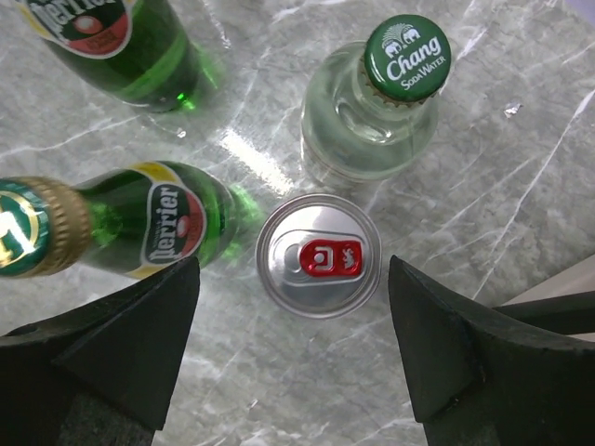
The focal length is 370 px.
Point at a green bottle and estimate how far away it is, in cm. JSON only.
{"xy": [141, 217], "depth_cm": 13.6}
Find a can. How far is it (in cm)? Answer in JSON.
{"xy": [319, 250], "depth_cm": 14.6}
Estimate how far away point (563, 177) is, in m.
0.282
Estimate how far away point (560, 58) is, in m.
0.280
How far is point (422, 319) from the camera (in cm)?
10.3
